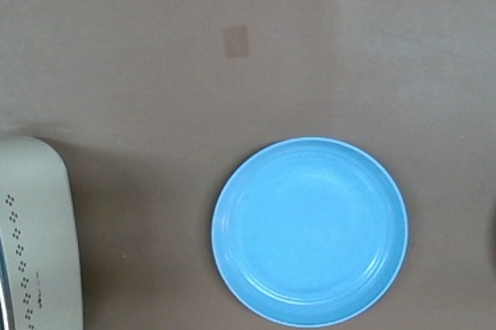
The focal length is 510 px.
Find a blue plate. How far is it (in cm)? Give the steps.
Position in the image: (308, 236)
Edge pixels: (212, 232), (406, 232)
Apparent size = 406 - 212 = 194 px
True size: about 19.7 cm
Distance = focal length * true size / apparent size = 510 * 19.7 / 194 = 51.8 cm
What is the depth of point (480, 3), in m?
0.50
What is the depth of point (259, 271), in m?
0.54
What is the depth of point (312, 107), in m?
0.52
